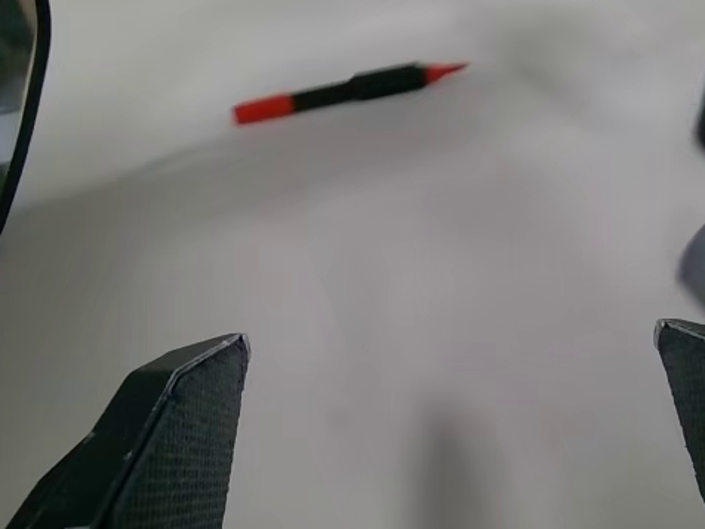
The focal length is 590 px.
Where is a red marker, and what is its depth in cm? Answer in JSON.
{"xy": [399, 80], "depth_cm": 32.4}
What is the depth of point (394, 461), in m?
0.172
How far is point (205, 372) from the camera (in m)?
0.081
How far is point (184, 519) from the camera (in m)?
0.071
